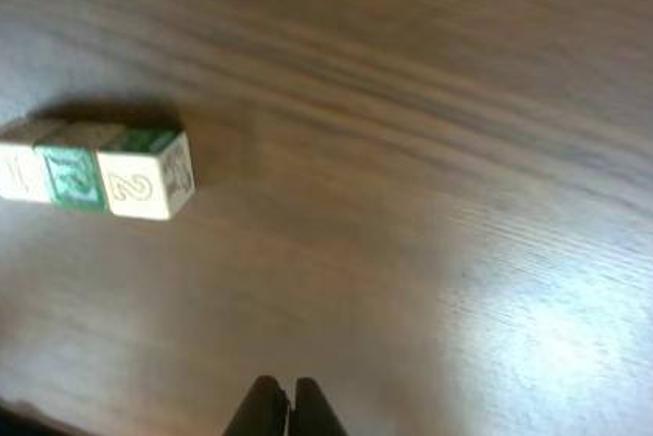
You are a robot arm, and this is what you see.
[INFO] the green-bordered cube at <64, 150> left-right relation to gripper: Left.
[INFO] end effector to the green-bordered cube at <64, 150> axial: 13.8 centimeters.
